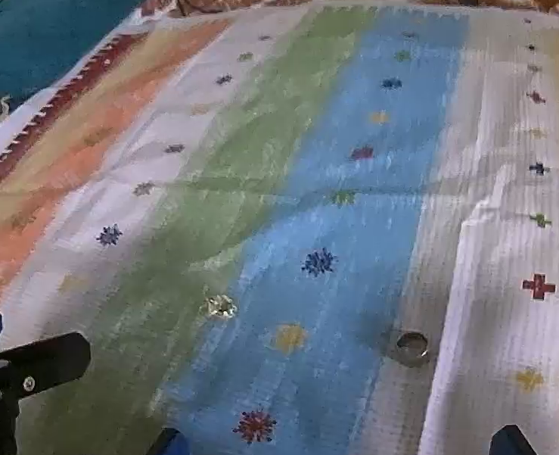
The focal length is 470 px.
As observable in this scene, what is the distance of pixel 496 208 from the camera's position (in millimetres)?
293

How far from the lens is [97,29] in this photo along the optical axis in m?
0.775

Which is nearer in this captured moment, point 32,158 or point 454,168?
point 454,168

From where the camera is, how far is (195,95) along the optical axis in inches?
20.10

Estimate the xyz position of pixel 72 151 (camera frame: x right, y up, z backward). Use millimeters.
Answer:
(-245, 98, -509)

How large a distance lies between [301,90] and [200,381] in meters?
0.315

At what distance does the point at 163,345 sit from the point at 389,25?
471mm

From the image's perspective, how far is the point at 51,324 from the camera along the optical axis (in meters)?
0.318

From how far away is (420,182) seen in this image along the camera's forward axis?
32.9 centimetres

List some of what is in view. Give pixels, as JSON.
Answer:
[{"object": "silver ring", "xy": [411, 347]}]

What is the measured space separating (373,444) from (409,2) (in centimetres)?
60.2

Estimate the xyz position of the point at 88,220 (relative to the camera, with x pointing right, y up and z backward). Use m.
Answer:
(-0.174, 0.012, -0.399)

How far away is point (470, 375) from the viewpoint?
22.0 cm

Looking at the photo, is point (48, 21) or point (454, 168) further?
point (48, 21)

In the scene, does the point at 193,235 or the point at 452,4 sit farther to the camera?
the point at 452,4

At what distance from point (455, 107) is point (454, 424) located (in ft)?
0.952

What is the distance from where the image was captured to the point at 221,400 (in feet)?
0.819

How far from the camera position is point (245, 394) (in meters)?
0.250
